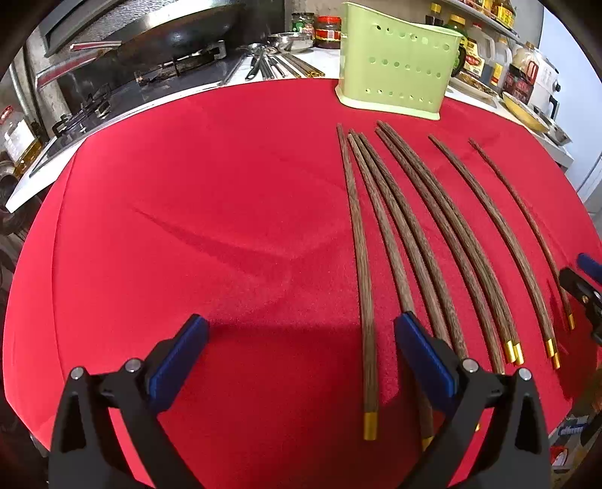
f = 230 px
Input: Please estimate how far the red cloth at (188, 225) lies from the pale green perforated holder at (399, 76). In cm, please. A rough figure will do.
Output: About 27 centimetres, straight-line.
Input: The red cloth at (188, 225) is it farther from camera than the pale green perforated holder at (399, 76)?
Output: no
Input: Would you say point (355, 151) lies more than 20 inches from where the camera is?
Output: no
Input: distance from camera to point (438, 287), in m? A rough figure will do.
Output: Somewhere near 0.12 metres.
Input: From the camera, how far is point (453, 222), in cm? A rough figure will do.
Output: I'd estimate 14 centimetres.
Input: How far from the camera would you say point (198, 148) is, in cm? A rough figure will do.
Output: Approximately 19 centimetres.
